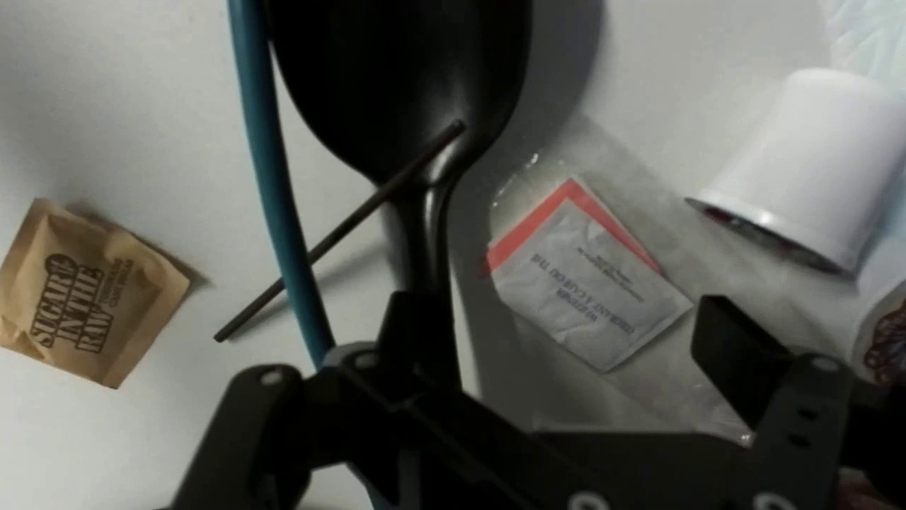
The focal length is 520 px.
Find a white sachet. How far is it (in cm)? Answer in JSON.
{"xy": [574, 282], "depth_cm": 18.0}
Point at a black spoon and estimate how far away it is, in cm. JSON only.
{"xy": [398, 66], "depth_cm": 13.9}
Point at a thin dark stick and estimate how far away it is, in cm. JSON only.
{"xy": [439, 144], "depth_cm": 14.5}
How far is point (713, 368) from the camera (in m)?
0.15
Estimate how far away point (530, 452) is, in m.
0.08
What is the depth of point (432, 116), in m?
0.14
